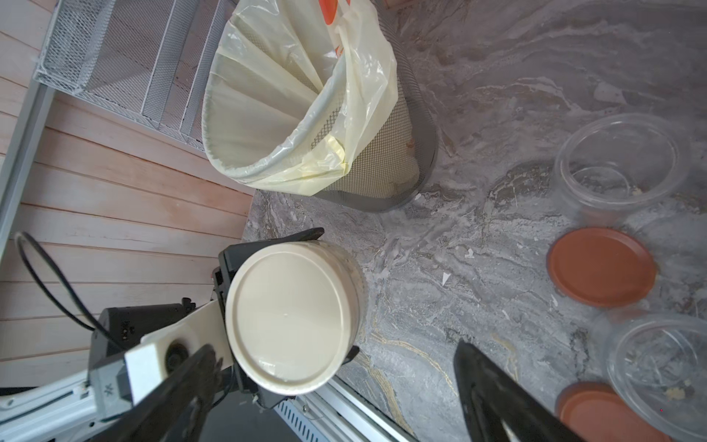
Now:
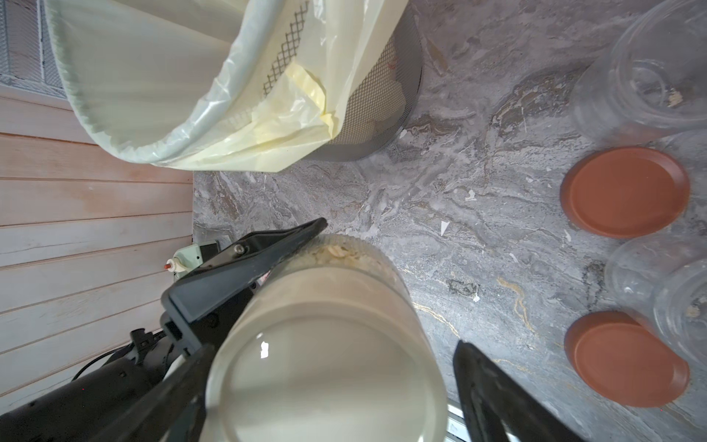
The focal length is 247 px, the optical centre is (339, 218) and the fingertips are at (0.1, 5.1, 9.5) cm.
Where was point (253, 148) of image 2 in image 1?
[299, 178]
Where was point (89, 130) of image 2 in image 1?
[210, 157]
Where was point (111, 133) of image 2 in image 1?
[222, 160]
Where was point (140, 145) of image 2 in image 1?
[239, 167]
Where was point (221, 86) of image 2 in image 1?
[289, 140]
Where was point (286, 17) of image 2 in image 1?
[328, 112]
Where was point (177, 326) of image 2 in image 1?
[222, 274]
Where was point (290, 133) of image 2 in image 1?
[322, 172]
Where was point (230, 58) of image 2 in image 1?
[297, 128]
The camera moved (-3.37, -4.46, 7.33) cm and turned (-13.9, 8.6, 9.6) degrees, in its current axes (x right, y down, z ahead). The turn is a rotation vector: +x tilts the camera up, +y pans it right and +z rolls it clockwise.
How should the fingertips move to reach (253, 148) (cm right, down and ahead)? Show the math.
Match in image 1: (299, 178)
Lens distortion: small
Without the rotation = (299, 178) rotated by (13.9, -8.6, -9.6) degrees = (243, 121)
Disparity in y = 121 - 148 = -27 px
Pixels from centre = 121 - 218 = -97 px
Depth = (focal length * move down - pixels from centre * move ahead) / disparity = (247 * (-4.46) - (-97) * 7.33) / (-27) = (-1101.62 - (-711.01)) / (-27) = -390.61 / (-27) = 14.5 cm
Right of the camera ≈ -5.0 cm
Down from the camera ≈ -3.8 cm
From the fingertips = (right, down, depth) - fingertips = (-5.0, -3.8, 14.5) - (0.1, 5.1, 9.5) = (-5.1, -8.9, 5.0) cm
If I closed now, would that point be between the fingertips? no
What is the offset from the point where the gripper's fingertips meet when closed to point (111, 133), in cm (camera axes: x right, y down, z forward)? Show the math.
Match in image 1: (222, 160)
Lens distortion: small, but non-square pixels can throw off triangulation
Depth ≈ 16.6 cm
Right of the camera ≈ -15.4 cm
Down from the camera ≈ -5.3 cm
From the fingertips = (right, down, depth) - fingertips = (-15.4, -5.3, 16.6) - (0.1, 5.1, 9.5) = (-15.5, -10.4, 7.1) cm
If I closed now, would that point be between the fingertips? no
